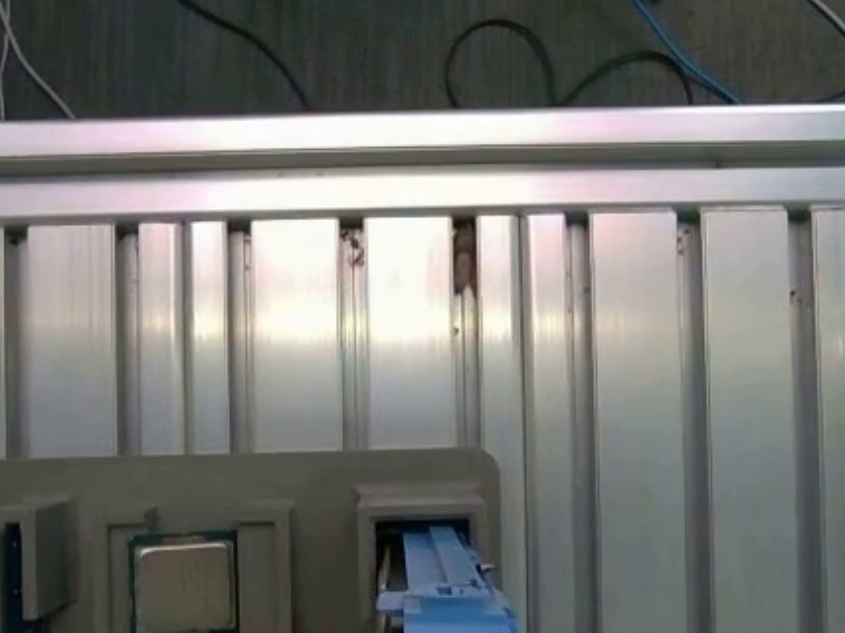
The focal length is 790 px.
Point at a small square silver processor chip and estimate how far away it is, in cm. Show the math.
Position in the image: (183, 574)
Edges: (133, 588), (232, 588)
Span in the image = 232 - 133 = 99 px
Real span ≈ 3.2 cm
Depth = focal length * real span / span in the image = 790 * 3.2 / 99 = 25.5 cm
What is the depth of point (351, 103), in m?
1.130
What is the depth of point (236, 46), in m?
1.131
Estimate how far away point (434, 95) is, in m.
1.130
